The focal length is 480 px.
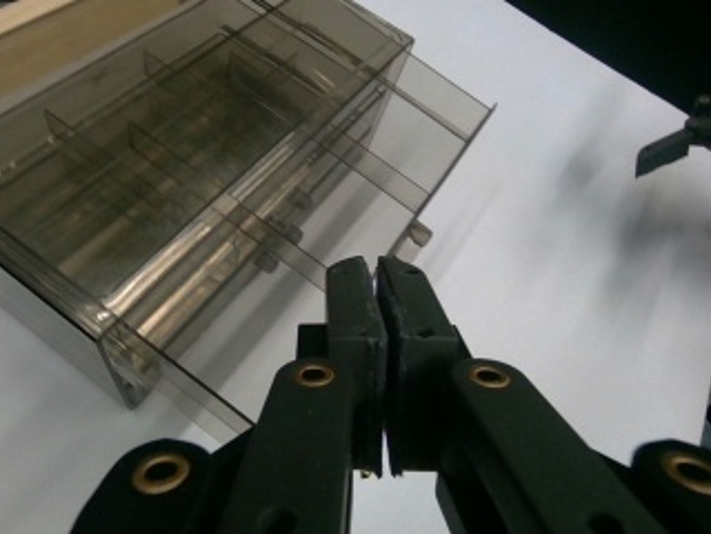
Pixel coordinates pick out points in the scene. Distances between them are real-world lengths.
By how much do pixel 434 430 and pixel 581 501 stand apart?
34 mm

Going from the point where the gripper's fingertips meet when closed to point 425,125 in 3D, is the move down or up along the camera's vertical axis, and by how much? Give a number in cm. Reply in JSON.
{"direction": "up", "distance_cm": 9.3}

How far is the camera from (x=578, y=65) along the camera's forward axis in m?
0.508

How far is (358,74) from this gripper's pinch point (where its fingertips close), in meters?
0.169

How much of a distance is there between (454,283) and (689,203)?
274mm

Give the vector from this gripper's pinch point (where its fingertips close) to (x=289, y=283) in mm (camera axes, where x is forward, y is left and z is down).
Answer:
(186, 44, 3)

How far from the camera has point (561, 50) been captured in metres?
0.513

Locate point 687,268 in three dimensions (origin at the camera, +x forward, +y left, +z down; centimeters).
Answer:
(41.2, -27.4, 0.1)

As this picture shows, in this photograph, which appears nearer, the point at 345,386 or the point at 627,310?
the point at 345,386

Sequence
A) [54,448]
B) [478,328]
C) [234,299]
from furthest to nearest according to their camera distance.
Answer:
1. [478,328]
2. [234,299]
3. [54,448]

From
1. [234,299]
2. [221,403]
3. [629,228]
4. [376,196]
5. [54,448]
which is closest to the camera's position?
[221,403]

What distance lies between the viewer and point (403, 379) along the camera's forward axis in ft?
0.264

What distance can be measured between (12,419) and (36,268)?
4.41 inches

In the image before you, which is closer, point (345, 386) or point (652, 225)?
point (345, 386)

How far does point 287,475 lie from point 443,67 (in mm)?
451

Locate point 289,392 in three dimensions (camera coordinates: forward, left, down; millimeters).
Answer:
(68, 9, 18)

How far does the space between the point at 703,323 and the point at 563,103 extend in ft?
0.749

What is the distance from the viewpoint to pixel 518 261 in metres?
0.363

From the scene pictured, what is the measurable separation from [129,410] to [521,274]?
0.890 feet

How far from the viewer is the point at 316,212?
33.0 cm

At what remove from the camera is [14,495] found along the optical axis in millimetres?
208

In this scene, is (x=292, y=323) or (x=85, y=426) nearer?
(x=85, y=426)

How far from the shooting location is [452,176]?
1.259ft

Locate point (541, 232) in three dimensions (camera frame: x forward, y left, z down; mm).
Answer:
(383, -144, -27)

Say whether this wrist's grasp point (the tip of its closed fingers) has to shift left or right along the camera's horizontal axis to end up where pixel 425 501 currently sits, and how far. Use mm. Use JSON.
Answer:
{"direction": "right", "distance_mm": 34}

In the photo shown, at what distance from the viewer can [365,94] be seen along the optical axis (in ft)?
0.835

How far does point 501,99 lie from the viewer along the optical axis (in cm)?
44.7
